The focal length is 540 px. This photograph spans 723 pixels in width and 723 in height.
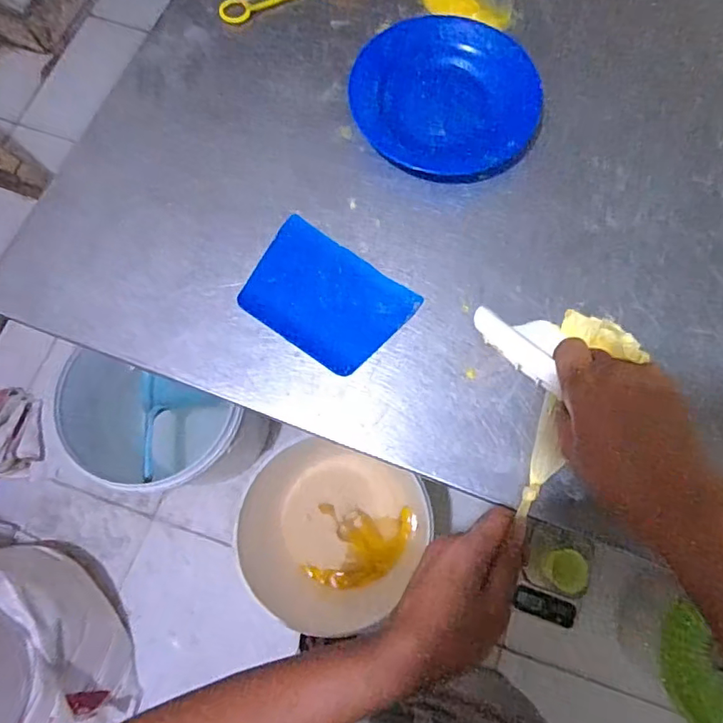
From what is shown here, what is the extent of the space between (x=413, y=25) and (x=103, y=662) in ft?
3.850

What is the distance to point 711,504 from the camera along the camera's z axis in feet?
1.025

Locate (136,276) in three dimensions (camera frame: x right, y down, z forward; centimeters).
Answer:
(-17.7, -6.9, 44.5)

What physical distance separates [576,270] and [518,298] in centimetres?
5.6

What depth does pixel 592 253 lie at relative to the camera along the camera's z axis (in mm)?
441

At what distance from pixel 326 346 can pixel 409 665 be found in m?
0.226

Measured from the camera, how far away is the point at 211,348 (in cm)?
43.0

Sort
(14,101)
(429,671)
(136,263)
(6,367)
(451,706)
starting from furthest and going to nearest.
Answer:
(14,101) → (6,367) → (136,263) → (451,706) → (429,671)

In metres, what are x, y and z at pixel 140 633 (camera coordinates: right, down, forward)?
(-0.454, 0.562, 1.187)

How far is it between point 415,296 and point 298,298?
0.095m

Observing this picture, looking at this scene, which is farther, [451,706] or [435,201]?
[435,201]

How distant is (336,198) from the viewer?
47.1 centimetres

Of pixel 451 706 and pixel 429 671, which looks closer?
pixel 429 671

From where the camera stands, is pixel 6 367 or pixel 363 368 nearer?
pixel 363 368

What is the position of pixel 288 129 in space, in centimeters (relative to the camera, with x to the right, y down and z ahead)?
(-6.5, -21.2, 49.4)

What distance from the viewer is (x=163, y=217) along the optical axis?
0.461 m

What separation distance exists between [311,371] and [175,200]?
19.1 cm

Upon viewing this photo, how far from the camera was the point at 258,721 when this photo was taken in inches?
12.01

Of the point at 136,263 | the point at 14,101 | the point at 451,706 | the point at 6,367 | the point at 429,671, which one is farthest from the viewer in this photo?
the point at 14,101

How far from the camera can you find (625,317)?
42.5 centimetres

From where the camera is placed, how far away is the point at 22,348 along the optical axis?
4.490 ft

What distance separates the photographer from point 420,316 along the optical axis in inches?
17.21

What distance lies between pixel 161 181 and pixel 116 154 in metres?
0.048
